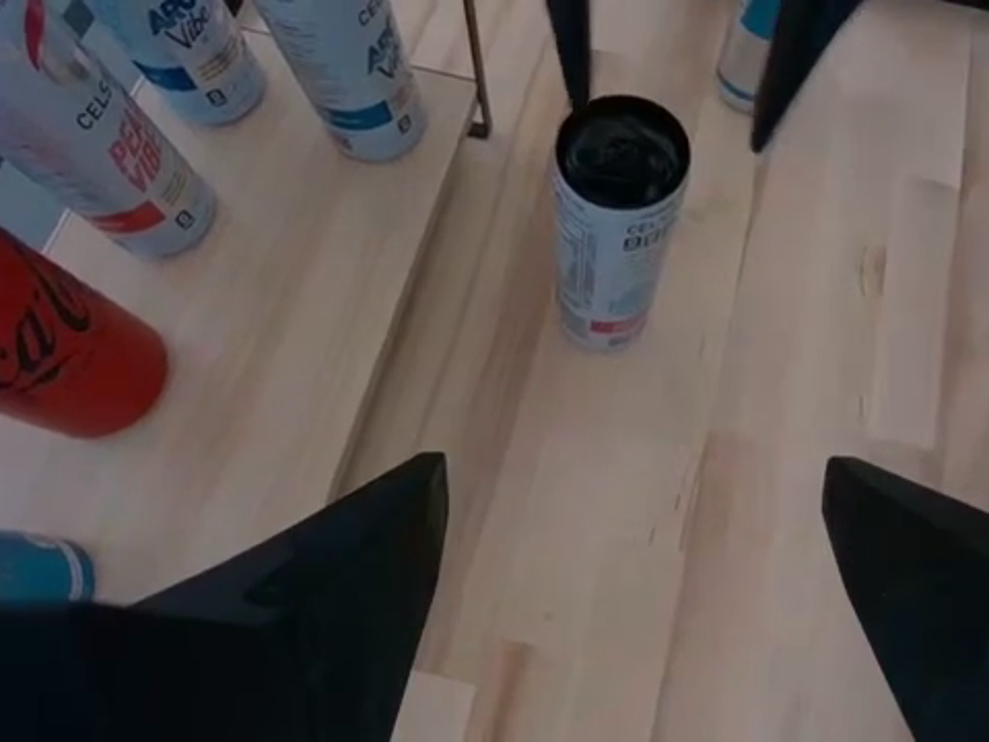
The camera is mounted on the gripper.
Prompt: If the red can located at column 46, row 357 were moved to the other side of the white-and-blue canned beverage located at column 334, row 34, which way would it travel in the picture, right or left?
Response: right

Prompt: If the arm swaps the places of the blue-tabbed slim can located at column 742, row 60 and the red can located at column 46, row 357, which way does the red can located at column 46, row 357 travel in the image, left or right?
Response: right

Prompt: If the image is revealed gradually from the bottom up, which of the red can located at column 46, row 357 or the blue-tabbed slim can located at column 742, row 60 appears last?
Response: the blue-tabbed slim can

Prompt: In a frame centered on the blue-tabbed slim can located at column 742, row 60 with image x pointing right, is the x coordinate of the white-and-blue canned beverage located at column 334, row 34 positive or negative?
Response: negative

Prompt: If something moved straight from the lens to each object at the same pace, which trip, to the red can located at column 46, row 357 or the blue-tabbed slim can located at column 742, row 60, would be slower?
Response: the blue-tabbed slim can

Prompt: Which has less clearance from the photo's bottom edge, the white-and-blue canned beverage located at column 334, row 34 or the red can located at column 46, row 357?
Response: the red can

